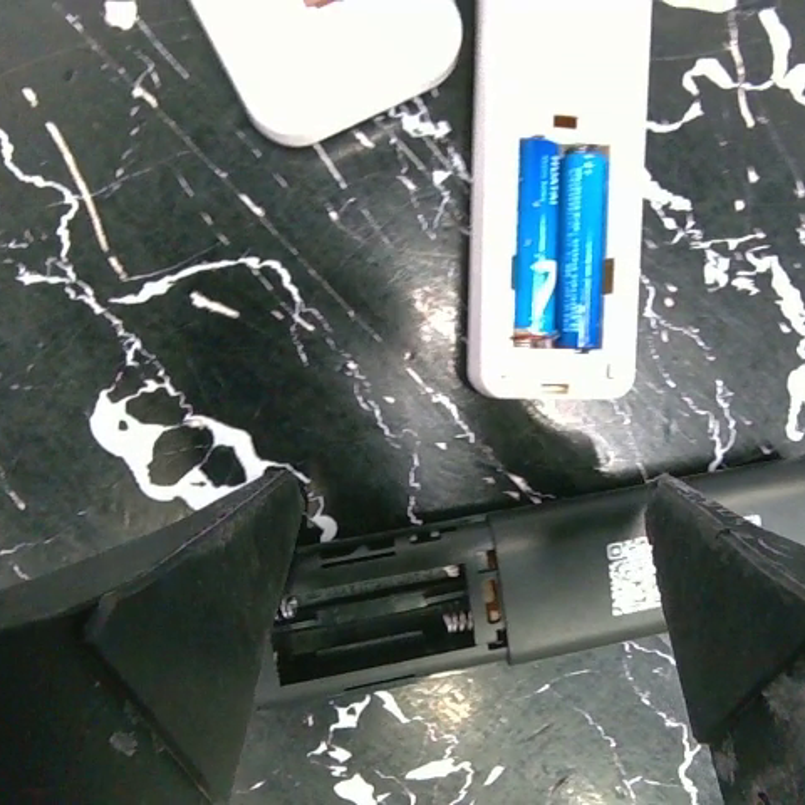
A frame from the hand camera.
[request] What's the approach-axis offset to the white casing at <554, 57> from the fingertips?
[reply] About 6.5 centimeters
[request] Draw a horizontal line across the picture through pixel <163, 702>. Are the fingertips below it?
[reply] No
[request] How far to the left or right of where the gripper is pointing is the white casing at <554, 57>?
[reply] Right: 1.8 centimeters
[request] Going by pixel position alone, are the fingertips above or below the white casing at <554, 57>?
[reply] Below
